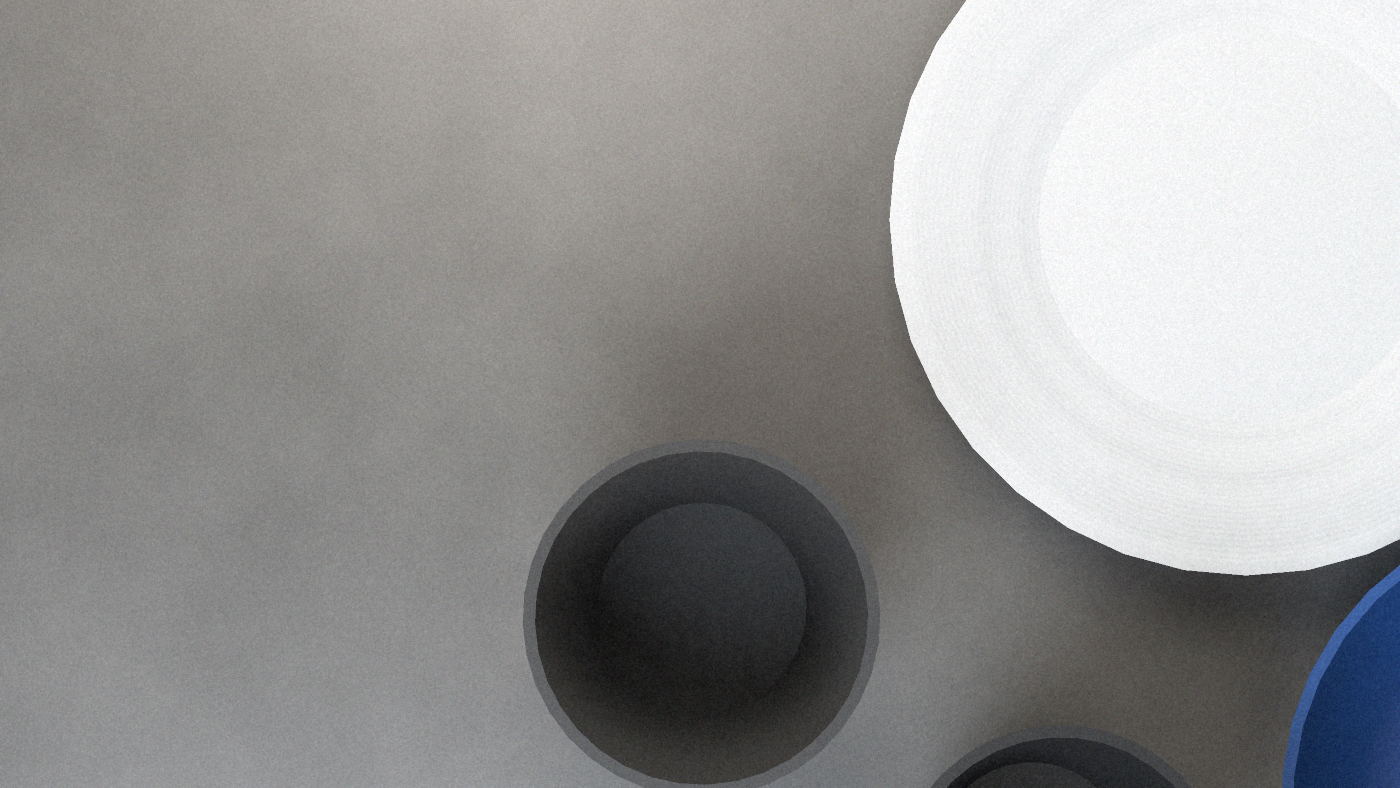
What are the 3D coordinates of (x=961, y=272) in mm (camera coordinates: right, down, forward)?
(68, -32, 1043)

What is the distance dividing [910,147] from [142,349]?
8.26 inches

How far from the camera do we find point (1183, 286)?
41.43 inches

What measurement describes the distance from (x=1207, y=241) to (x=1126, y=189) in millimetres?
25

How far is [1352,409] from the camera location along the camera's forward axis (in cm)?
104.9

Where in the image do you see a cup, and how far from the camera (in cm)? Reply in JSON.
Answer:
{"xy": [701, 616], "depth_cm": 105.1}

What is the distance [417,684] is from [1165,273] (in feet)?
0.739

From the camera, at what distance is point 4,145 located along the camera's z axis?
1058mm

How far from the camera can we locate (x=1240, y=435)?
1.050 metres

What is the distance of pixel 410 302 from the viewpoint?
1057mm

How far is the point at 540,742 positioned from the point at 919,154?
0.184 metres

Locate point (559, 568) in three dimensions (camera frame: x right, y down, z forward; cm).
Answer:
(-3.5, 4.3, 99.4)

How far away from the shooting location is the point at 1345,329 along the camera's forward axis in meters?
1.052

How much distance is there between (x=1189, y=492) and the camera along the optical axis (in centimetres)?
104.3

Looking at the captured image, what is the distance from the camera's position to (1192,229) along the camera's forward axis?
1.053 metres
